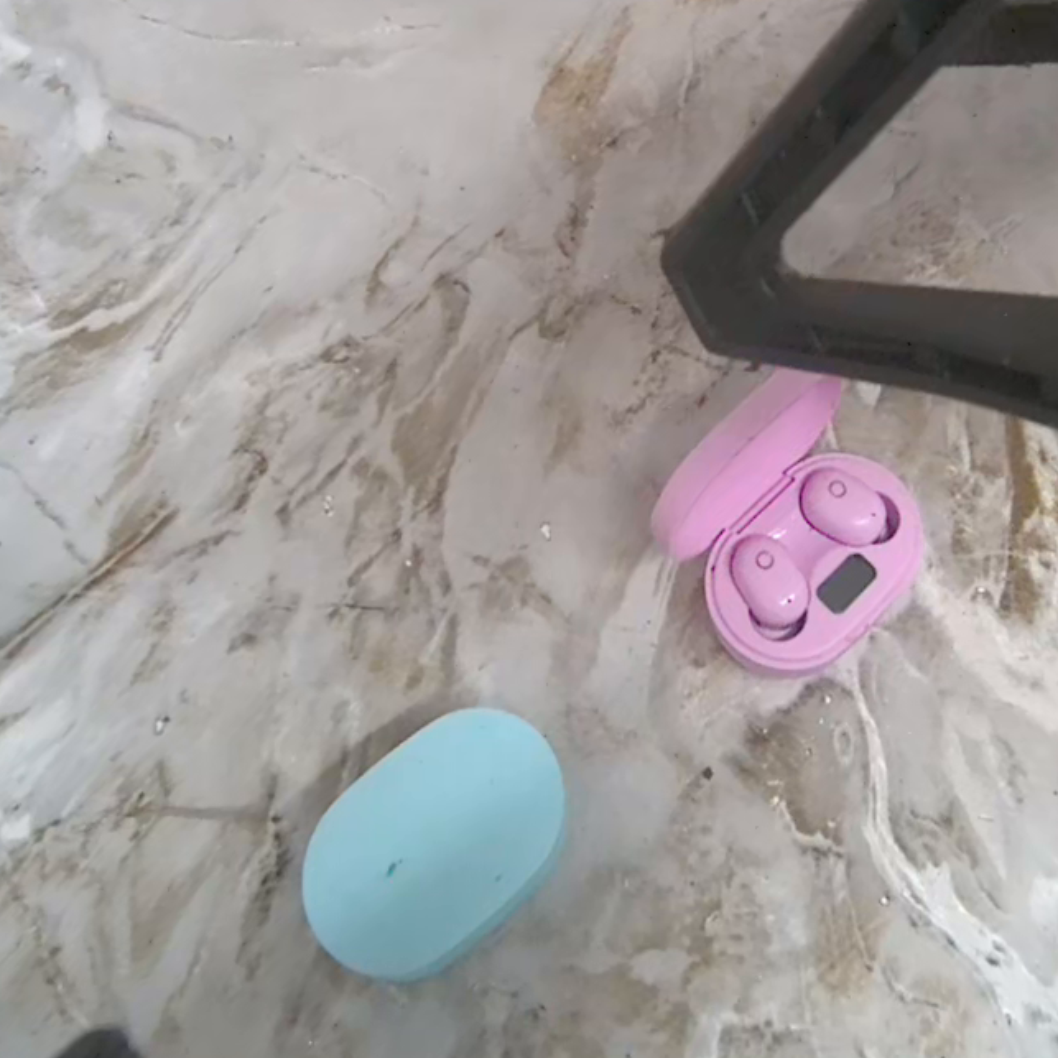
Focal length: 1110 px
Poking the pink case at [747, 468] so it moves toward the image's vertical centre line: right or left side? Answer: right
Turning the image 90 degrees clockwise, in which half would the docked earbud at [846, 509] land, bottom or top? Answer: bottom
